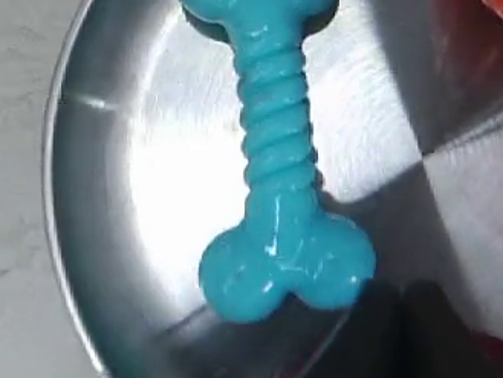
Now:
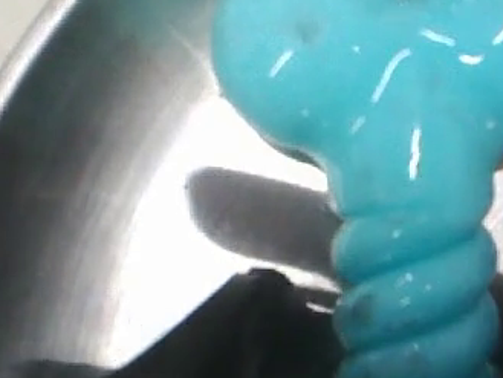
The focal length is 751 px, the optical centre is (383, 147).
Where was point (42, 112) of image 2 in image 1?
[101, 15]
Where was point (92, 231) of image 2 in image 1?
[126, 69]
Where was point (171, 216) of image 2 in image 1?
[162, 62]
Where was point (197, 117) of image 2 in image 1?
[170, 16]
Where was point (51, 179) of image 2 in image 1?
[106, 46]
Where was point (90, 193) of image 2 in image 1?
[124, 52]
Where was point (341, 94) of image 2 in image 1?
out of view
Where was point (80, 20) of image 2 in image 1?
out of view
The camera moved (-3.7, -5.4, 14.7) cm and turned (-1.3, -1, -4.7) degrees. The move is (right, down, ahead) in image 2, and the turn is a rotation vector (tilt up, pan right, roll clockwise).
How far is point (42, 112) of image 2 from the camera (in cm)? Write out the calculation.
Same point in image 1: (101, 15)
Lens distortion: small
Corrected for the turn = (101, 15) rotated by (1.3, 1, 4.7) degrees = (127, -24)
Parallax in y = -24 − 112 = -136 px
Pixels from centre = -24 − 147 = -171 px
Depth = (focal length × move down − pixels from centre × move ahead) ÷ parallax = (751 × (-5.4) − (-171) × 14.7) ÷ (-136) = (-4055.4 − (-2513.7)) ÷ (-136) = -1541.7 ÷ (-136) = 11.3 cm
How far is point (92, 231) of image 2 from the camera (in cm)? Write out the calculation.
Same point in image 1: (126, 69)
Lens distortion: small
Corrected for the turn = (126, 69) rotated by (1.3, 1, 4.7) degrees = (148, 32)
Parallax in y = 32 − 231 = -199 px
Pixels from centre = 32 − 147 = -115 px
Depth = (focal length × move down − pixels from centre × move ahead) ÷ parallax = (751 × (-5.4) − (-115) × 14.7) ÷ (-199) = (-4055.4 − (-1690.5)) ÷ (-199) = -2364.9 ÷ (-199) = 11.9 cm
